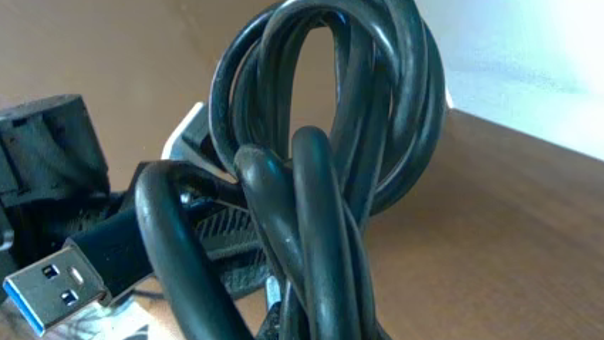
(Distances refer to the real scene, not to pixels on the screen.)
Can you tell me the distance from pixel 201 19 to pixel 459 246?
611 mm

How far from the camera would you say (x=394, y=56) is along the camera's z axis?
9.6 centimetres

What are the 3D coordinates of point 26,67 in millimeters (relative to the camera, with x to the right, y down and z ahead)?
(-473, -177, 823)

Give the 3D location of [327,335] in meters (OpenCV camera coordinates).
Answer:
(0.004, 0.023, 0.065)

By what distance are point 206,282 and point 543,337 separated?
1.829 ft

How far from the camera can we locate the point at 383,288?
704 millimetres

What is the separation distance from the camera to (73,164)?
323mm

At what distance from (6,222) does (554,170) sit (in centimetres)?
73.5

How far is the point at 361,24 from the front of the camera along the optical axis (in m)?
0.100

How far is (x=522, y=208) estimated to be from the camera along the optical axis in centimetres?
69.4

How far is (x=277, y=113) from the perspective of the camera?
0.125 m

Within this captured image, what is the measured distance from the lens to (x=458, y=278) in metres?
0.643

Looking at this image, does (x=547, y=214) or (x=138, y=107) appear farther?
(x=138, y=107)

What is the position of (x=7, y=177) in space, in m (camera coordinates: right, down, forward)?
(-0.191, 0.005, 0.314)

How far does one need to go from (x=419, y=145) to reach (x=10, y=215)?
1.032 feet

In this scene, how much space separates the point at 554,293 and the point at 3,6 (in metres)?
0.938

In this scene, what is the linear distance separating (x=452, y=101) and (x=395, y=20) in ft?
3.390

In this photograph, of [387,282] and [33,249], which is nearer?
[33,249]

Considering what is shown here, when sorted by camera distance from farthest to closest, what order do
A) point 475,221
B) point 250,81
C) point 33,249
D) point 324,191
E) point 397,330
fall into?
1. point 475,221
2. point 397,330
3. point 33,249
4. point 250,81
5. point 324,191

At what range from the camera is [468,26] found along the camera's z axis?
32.66 inches

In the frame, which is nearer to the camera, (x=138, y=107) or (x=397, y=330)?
(x=397, y=330)

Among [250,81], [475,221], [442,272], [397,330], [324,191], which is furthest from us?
[475,221]

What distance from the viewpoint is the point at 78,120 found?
1.067 feet
